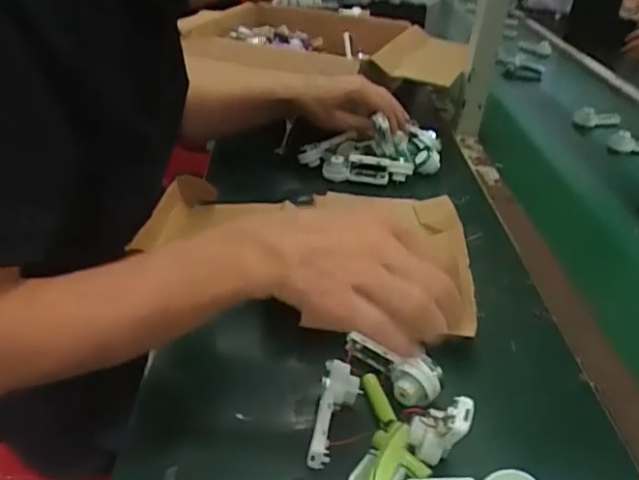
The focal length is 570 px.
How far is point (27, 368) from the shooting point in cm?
38.5

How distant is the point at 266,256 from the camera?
38.1cm

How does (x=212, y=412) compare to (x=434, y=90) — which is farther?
(x=434, y=90)

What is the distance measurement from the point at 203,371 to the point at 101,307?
0.16m

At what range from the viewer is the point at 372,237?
37.2cm

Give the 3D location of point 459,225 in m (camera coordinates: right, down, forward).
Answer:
(0.175, -0.018, 0.714)

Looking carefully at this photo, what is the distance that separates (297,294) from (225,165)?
0.54m

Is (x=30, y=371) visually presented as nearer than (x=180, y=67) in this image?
Yes

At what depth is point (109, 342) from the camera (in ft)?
1.25

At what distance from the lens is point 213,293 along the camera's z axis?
0.38m

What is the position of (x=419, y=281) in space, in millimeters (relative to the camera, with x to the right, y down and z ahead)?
(60, 25, 347)

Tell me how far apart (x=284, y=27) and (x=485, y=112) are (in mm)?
527

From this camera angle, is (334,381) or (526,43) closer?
(334,381)

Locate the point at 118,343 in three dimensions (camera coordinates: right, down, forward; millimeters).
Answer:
(-136, 70, 383)

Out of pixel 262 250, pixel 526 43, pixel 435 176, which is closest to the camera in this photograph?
pixel 262 250

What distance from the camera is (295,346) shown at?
1.742 ft

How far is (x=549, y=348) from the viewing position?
54.2 cm

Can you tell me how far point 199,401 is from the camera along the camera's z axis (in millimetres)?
484

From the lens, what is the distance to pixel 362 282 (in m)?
0.35

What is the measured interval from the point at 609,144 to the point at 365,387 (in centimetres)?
82.1

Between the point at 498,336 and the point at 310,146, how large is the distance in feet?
1.33

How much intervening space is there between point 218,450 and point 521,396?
0.28 m

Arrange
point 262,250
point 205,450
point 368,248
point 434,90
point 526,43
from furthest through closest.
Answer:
point 526,43 → point 434,90 → point 205,450 → point 262,250 → point 368,248
